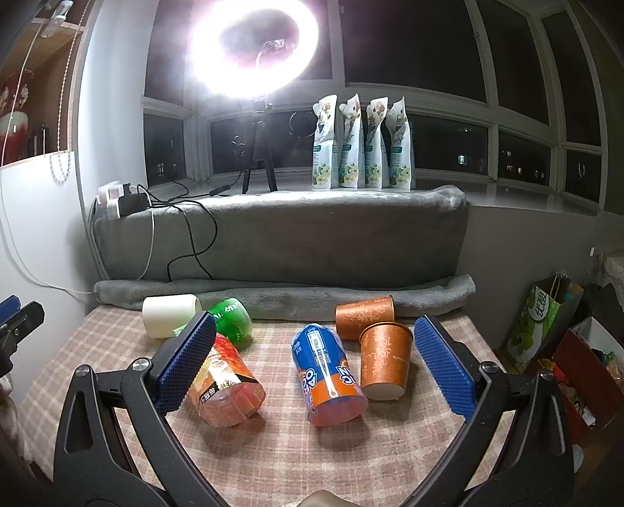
Question: Find the distance between the point at (x=445, y=176) and the camera.
Answer: Roughly 108.7 cm from the viewpoint.

Question: What distance separates the orange patterned cup seen at (x=384, y=360) from the camera?
Answer: Looks like 23.9 cm.

Question: How far does the camera sit from the red-orange fruit cup seen at (x=226, y=386)?
Answer: It's about 19.0 cm away.

Question: Which is closer to where the photo was taken from, the point at (x=279, y=132) or the green cup seen at (x=232, y=319)?
Answer: Looks like the green cup seen at (x=232, y=319).

Question: which one closer to camera, the white cup seen at (x=167, y=314) or the rolled grey blanket seen at (x=429, y=290)?
Answer: The white cup sits closer.

